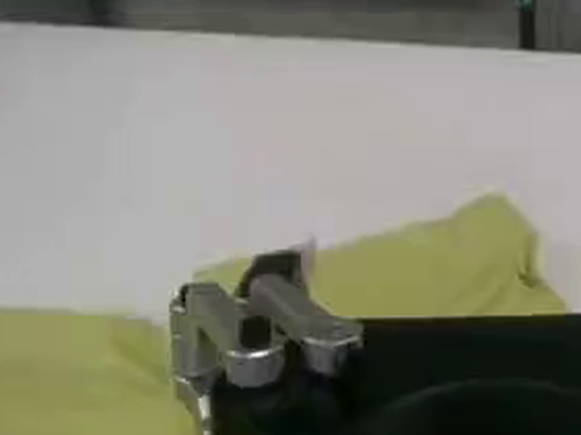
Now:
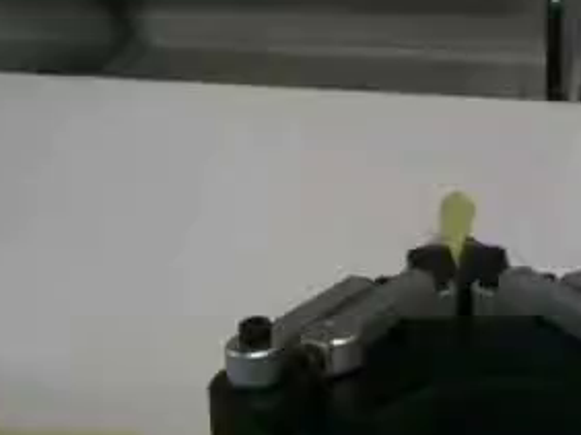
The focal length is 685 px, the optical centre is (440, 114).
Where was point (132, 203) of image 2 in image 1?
[136, 131]
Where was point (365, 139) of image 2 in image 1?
[355, 81]
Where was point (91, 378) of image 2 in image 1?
[107, 269]
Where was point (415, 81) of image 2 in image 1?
hidden
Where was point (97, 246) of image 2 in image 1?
[105, 166]
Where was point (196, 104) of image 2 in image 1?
[193, 52]
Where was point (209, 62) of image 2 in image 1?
hidden
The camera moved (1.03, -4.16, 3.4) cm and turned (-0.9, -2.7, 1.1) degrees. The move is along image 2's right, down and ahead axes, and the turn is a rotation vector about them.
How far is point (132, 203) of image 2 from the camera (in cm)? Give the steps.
Same point in image 1: (136, 131)
Lens distortion: small
Without the rotation = (136, 131) rotated by (0.9, 2.7, -1.1) degrees = (174, 125)
Disparity in y = 125 - 203 = -78 px
Pixels from centre = 125 - 114 = 11 px
Depth = (focal length × move down - pixels from centre × move ahead) / disparity = (685 × (-4.16) - 11 × 3.4) / (-78) = (-2849.6 - 37.4) / (-78) = -2887 / (-78) = 37.0 cm
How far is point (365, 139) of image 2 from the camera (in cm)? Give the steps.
Same point in image 1: (355, 81)
Lens distortion: small
Without the rotation = (355, 81) rotated by (0.9, 2.7, -1.1) degrees = (387, 72)
Disparity in y = 72 - 139 = -67 px
Pixels from centre = 72 - 114 = -42 px
Depth = (focal length × move down - pixels from centre × move ahead) / disparity = (685 × (-4.16) - (-42) × 3.4) / (-67) = (-2849.6 - (-142.8)) / (-67) = -2706.8 / (-67) = 40.4 cm
